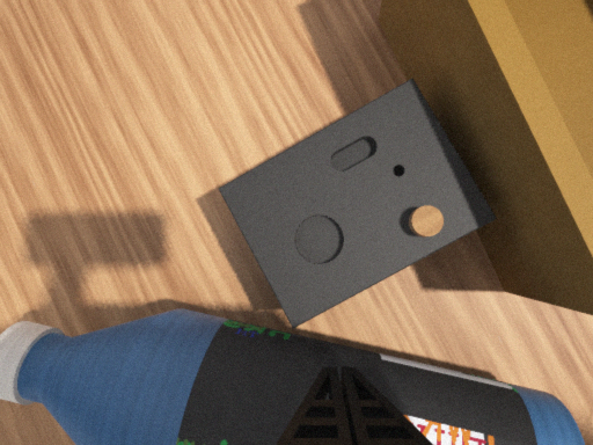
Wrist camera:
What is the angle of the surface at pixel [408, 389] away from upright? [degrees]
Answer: 32
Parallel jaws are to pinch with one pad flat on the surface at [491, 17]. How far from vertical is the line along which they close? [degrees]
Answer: 0
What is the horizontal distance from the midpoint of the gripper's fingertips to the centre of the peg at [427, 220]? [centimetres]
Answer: 5
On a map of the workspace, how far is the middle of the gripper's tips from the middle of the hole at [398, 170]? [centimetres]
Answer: 6
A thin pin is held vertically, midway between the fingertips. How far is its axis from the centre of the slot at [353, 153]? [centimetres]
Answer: 6
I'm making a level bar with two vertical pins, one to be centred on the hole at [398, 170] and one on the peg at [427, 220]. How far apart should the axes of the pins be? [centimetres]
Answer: 2
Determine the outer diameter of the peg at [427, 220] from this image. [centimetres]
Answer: 1
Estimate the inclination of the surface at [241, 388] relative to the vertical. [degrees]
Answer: 53
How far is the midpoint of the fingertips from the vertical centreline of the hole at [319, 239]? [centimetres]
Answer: 3
